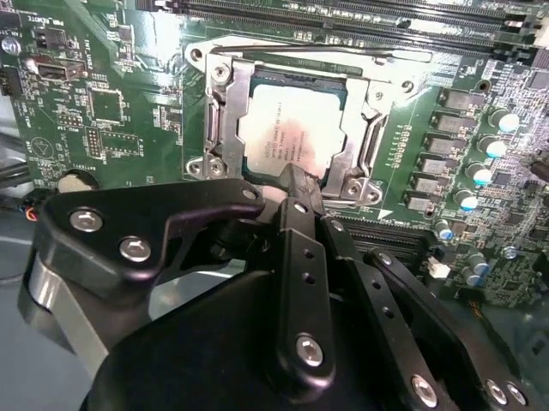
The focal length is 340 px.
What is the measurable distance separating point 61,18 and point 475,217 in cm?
22.5

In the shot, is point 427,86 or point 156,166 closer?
point 427,86

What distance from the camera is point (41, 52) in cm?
15.7

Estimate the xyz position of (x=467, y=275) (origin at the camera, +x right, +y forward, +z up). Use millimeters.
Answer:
(111, 193, -42)

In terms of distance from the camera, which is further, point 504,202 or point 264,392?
point 504,202

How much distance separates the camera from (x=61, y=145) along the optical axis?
183mm

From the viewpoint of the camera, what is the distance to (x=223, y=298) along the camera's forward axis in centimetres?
7.7

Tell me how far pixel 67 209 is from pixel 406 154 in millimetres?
147

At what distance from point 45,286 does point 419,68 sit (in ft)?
0.509

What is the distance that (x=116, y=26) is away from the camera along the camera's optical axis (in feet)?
0.494

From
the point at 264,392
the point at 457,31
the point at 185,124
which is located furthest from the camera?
the point at 185,124

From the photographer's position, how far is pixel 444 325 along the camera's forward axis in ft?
0.322

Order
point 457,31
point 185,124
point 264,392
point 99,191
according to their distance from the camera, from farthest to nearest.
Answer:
point 185,124 → point 457,31 → point 99,191 → point 264,392

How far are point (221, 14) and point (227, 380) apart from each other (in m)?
0.139

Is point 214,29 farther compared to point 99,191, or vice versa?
point 214,29

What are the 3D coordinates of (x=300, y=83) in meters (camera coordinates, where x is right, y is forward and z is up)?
(0.012, 0.150, 0.053)

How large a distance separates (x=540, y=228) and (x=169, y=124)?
0.203 meters

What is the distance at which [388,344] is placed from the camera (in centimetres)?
7.5

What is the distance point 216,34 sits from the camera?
148 mm

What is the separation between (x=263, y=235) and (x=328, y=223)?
2.6 centimetres

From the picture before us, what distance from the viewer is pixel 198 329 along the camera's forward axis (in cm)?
6.7

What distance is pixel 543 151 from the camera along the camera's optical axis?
0.159 m

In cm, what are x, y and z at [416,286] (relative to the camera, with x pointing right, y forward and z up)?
(4.8, 11.4, -2.8)
